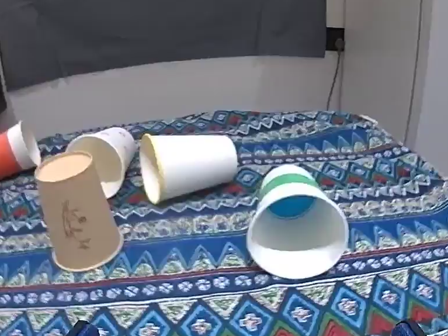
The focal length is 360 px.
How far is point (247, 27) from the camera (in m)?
1.077
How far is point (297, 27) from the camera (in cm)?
109.4
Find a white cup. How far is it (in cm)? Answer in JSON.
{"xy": [178, 165], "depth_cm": 34.9}
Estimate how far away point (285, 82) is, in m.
1.200
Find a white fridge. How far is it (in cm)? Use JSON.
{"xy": [444, 4], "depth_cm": 62.0}
